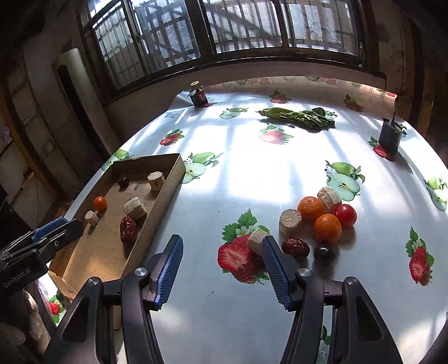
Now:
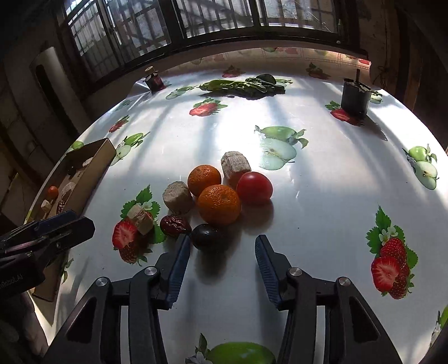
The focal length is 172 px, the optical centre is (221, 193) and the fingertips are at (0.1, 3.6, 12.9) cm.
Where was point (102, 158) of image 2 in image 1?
[175, 175]
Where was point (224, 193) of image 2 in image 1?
[335, 221]
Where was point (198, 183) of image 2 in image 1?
[312, 212]
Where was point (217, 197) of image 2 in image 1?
[333, 224]
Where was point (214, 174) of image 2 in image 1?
[321, 205]
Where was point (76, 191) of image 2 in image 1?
[154, 209]
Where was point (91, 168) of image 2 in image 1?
[167, 185]
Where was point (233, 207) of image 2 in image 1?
[339, 231]
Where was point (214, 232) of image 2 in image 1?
[333, 249]
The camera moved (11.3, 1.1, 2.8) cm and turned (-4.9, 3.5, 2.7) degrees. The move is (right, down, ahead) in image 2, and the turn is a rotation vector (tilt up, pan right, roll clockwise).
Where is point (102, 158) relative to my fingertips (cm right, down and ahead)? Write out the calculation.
Same point in image 1: (175, 175)
Lens distortion: too large to triangulate
Depth by eye: about 24.5 cm
Right of the camera: about -20.9 cm
Down from the camera: about -6.1 cm
Offset = (right, down, depth) - fingertips = (-20.9, -6.1, 24.5) - (0.1, 3.6, 12.9) = (-21.0, -9.7, 11.6) cm
Between the fingers? no
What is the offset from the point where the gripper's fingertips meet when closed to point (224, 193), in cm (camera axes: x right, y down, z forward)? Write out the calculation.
Same point in image 1: (335, 221)
Lens distortion: too large to triangulate
Depth by eye: about 13.7 cm
Right of the camera = (x - centre x) * depth / focal length = (224 - 221) * 13.7 / 172 = 0.2 cm
Down from the camera = (y - centre y) * depth / focal length = (193 - 193) * 13.7 / 172 = 0.0 cm
Offset = (right, down, depth) - fingertips = (0.2, 0.0, 13.7) - (0.1, 3.6, 12.9) = (0.1, -3.6, 0.8) cm
Between the fingers? no
